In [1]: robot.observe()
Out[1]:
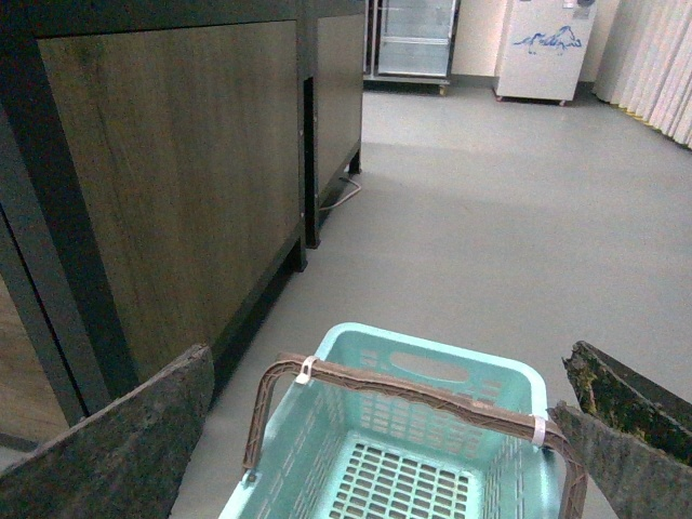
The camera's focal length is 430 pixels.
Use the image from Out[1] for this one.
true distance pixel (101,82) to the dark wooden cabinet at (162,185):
13 cm
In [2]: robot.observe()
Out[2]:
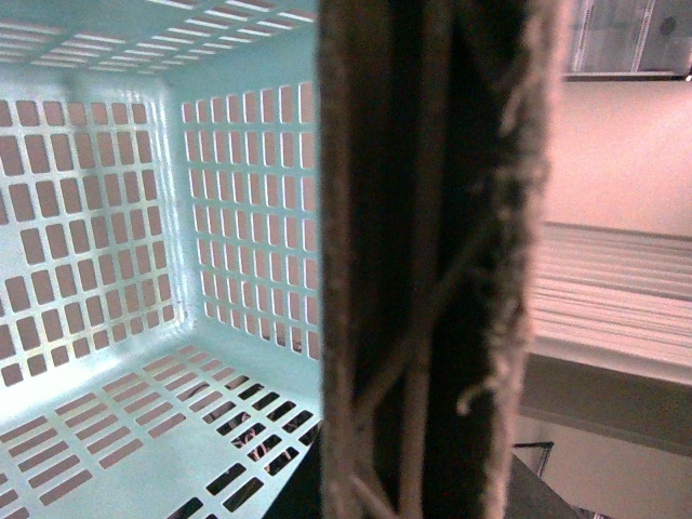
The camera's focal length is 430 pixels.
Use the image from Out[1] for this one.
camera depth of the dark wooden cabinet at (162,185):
47 cm
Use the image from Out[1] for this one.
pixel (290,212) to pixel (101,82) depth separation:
57 cm
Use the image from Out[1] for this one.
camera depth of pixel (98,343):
41 cm
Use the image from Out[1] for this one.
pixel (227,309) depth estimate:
68 cm
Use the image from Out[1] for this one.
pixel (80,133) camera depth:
35 cm
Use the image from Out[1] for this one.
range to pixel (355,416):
64 cm
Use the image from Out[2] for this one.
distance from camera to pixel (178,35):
21 cm
